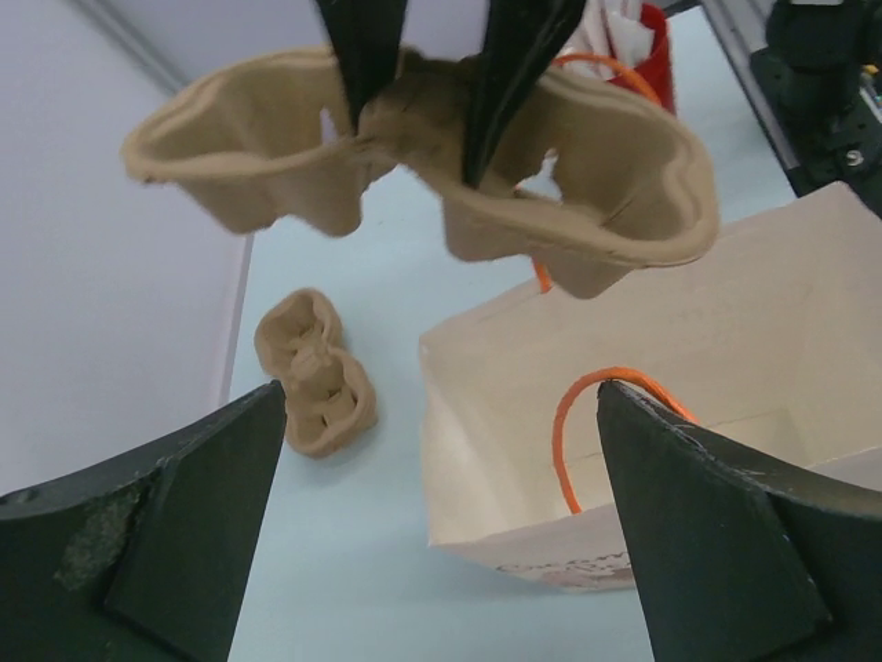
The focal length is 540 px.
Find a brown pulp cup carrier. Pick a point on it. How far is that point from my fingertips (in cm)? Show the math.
Where the fingertips would meet: pixel (439, 399), depth ≈ 14.9 cm
Brown pulp cup carrier: pixel (237, 138), depth ≈ 22.9 cm
Forward = object depth − fingertip depth = 22.9 − 14.9 = 8.0 cm
Right of the fingertips ≈ -8.7 cm
Down from the fingertips ≈ -10.2 cm
Total distance = √(forward² + right² + down²) = √(8.0² + (-8.7)² + (-10.2)²) = 15.6 cm
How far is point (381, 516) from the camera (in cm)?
55.5
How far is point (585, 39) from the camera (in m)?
0.465
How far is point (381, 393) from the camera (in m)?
0.623
